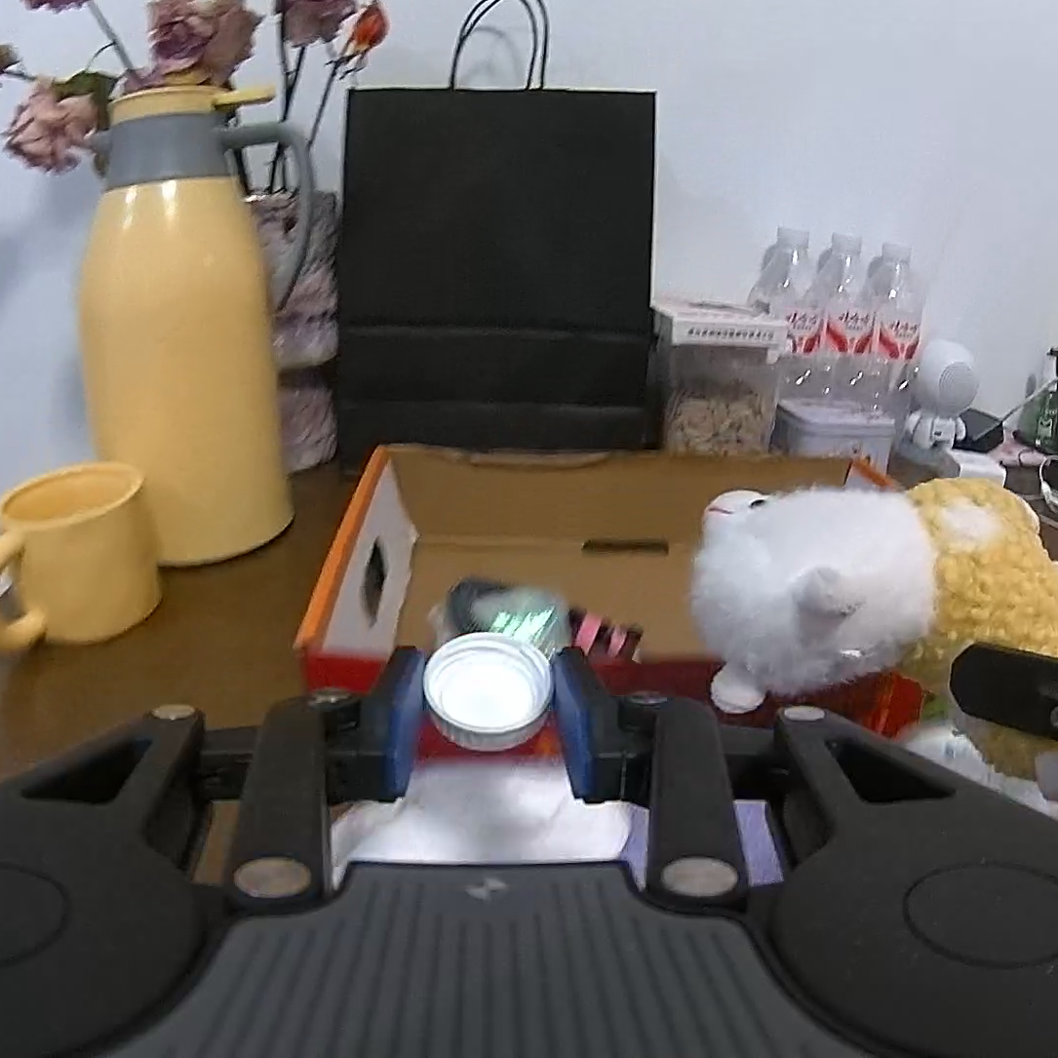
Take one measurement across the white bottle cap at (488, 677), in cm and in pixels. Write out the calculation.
Real span ≈ 2.5 cm
Edges: (488, 634), (488, 752)
Span in pixels = 752 - 634 = 118 px
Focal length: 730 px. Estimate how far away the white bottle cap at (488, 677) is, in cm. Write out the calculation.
Depth = focal length · real span / span in pixels = 730 · 2.5 / 118 = 15.5 cm
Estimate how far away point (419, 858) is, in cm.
21.4
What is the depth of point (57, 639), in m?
0.364
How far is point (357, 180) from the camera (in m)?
0.538
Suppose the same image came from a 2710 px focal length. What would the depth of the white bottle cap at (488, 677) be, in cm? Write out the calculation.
Depth = focal length · real span / span in pixels = 2710 · 2.5 / 118 = 57.4 cm
